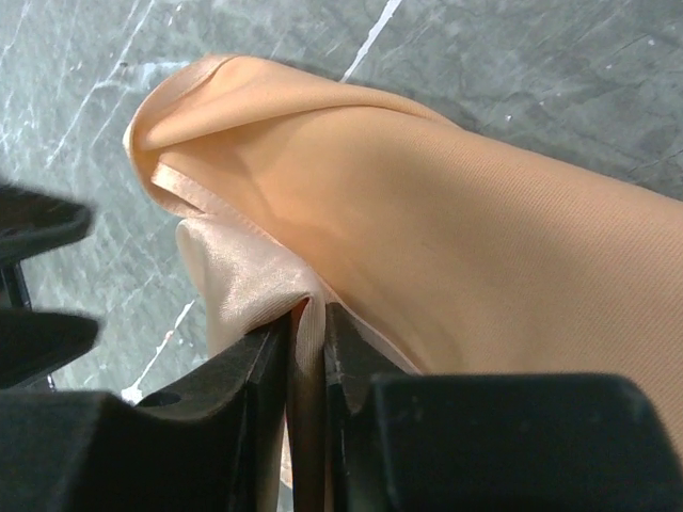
the depth at the spot at pixel (78,323)? Answer: 13.8 cm
How far does the camera sit from the spot at pixel (396,233)? Answer: 13.1 cm
Kindly provide the distance between the spot at pixel (572,240) and the spot at pixel (49,181). Answer: 36.8 cm
Determine whether the spot at pixel (5,29) is positioned at a distance of less than 90 cm from the camera. Answer: yes
